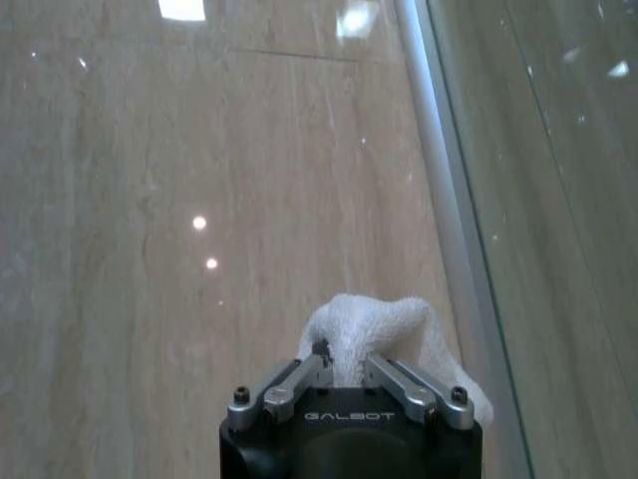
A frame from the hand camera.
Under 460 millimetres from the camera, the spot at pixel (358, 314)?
Yes
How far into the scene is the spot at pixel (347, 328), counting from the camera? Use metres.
0.182
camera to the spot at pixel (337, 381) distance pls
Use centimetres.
17.6
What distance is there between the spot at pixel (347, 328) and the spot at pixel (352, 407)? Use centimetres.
4.9
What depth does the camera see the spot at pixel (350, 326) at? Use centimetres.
18.3
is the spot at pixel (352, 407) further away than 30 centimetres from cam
No
